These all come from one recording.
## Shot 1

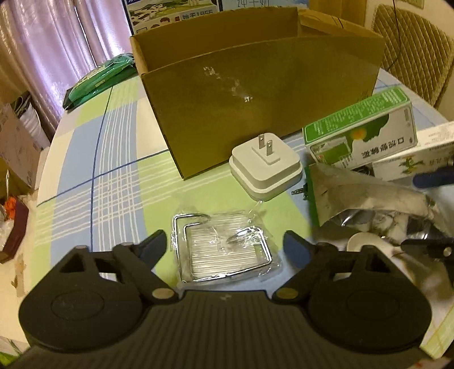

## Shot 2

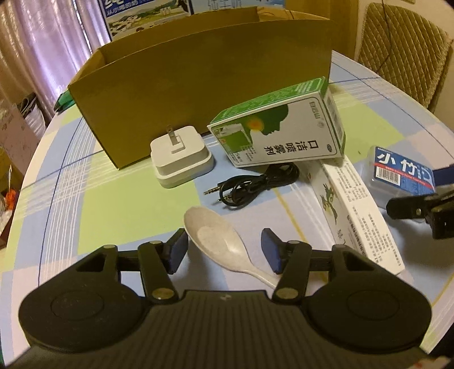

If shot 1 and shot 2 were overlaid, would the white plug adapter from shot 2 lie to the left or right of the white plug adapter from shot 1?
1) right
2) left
2
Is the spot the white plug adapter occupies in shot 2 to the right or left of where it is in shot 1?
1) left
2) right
1
